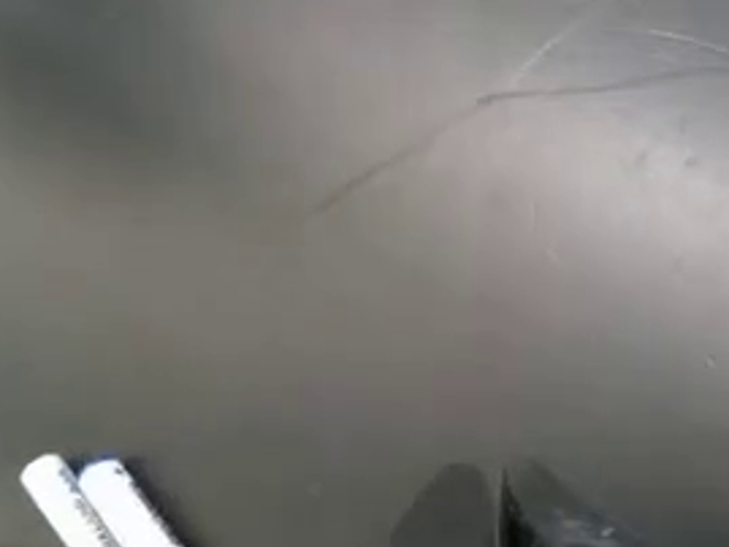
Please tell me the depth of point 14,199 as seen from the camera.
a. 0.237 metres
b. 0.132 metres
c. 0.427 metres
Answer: a
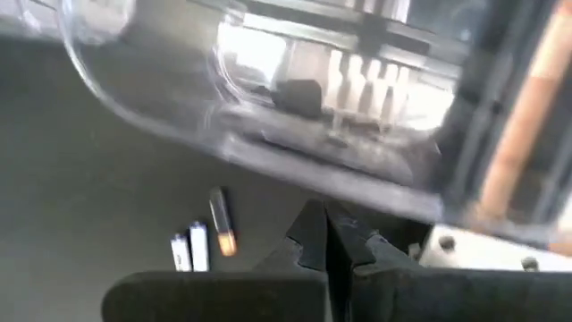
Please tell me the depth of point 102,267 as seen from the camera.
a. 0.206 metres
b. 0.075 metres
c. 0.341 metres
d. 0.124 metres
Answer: a
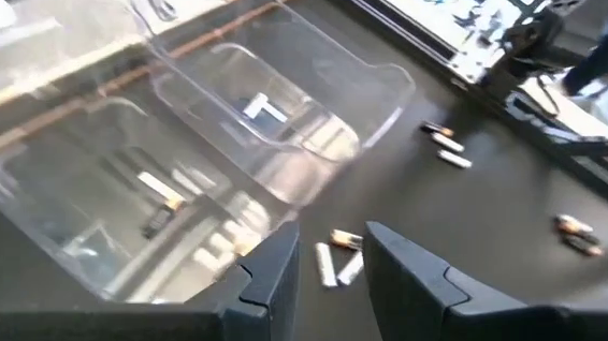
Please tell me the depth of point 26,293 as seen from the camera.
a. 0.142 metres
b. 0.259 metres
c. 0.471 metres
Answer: b
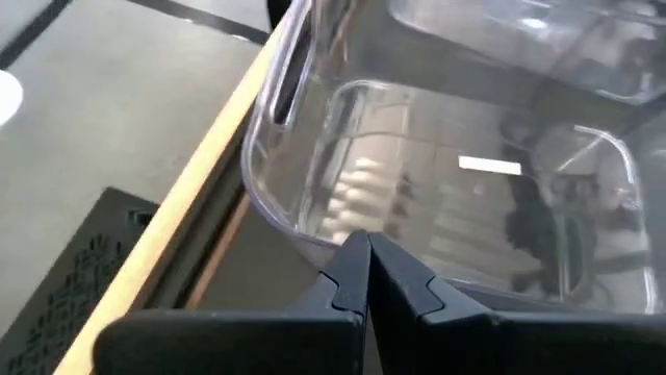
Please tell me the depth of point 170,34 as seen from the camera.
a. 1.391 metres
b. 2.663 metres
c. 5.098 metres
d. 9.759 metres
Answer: a
